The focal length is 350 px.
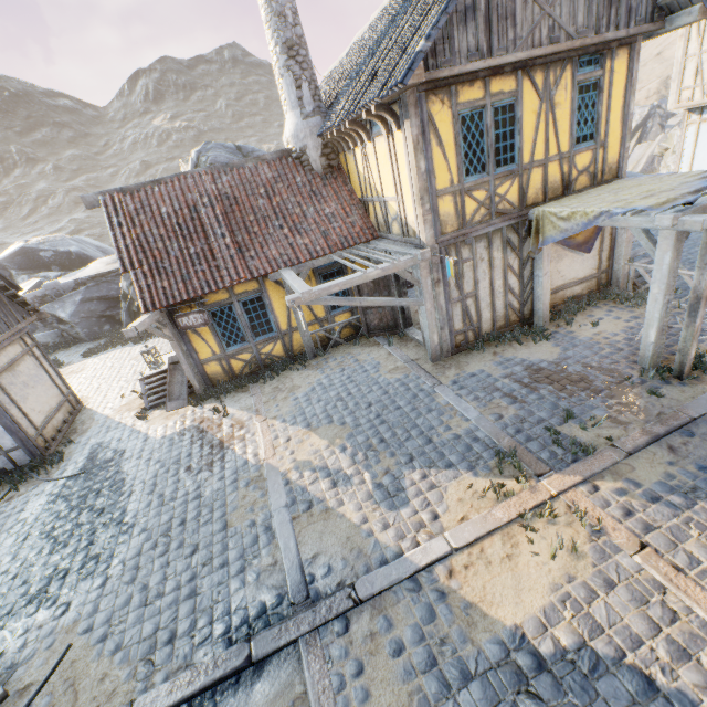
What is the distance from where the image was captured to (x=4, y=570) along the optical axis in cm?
647

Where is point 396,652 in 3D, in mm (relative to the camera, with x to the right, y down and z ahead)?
(488, 3427, 4055)

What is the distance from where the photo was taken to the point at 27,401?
9570 mm

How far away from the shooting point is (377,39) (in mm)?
9242

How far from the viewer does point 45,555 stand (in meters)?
6.57

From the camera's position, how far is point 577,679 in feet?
11.5

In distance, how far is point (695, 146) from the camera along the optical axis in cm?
1296

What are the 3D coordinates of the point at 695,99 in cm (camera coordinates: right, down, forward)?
(1168, -866, 1208)

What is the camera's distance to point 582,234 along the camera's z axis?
9.05 m

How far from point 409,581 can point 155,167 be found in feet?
264

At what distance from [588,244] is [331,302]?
698 centimetres

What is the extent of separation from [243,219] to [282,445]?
6509 millimetres

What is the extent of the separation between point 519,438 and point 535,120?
6.76 m

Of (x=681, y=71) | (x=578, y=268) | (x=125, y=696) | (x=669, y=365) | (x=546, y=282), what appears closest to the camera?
(x=125, y=696)

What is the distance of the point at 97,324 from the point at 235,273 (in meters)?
14.8

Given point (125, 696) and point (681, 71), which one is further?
point (681, 71)

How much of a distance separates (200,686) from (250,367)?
24.9 ft

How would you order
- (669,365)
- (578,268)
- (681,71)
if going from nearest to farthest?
(669,365), (578,268), (681,71)

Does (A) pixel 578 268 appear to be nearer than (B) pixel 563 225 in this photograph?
No

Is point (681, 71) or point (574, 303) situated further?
point (681, 71)

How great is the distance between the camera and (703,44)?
11.4 meters

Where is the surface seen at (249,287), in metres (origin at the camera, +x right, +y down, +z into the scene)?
(-2.92, -1.84, 9.90)

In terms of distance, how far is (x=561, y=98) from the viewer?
25.2 feet
